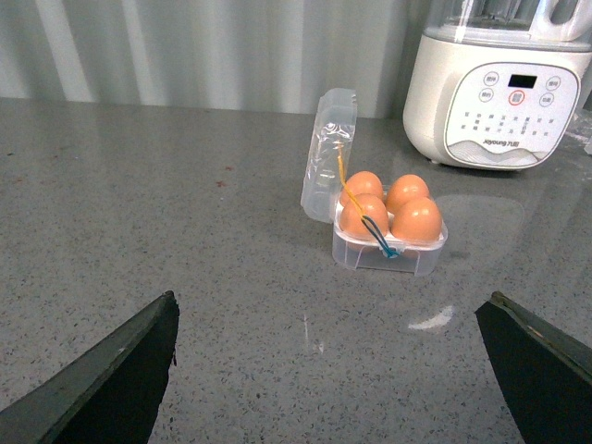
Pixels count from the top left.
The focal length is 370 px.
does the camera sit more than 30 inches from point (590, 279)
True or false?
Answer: false
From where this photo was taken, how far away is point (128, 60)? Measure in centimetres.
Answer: 71.3 centimetres
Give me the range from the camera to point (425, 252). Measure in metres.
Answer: 0.312 metres
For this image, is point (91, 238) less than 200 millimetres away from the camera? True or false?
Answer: false
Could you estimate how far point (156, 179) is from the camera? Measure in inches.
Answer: 18.2 inches
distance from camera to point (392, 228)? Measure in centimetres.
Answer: 32.2 centimetres
